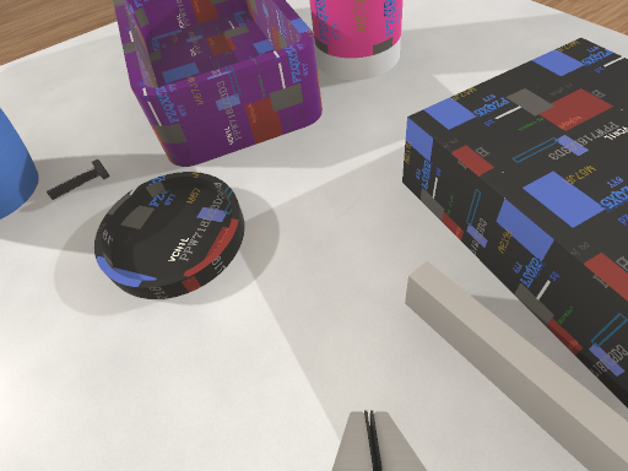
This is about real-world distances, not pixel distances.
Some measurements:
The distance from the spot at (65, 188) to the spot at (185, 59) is 12.8cm.
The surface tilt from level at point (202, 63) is 0 degrees.
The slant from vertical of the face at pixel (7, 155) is 7 degrees.
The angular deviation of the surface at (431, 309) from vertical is 0 degrees.
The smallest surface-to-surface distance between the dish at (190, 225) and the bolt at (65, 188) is 3.0cm.
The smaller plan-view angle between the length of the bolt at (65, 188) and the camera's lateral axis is 37 degrees.
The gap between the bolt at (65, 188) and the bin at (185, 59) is 3.3cm.
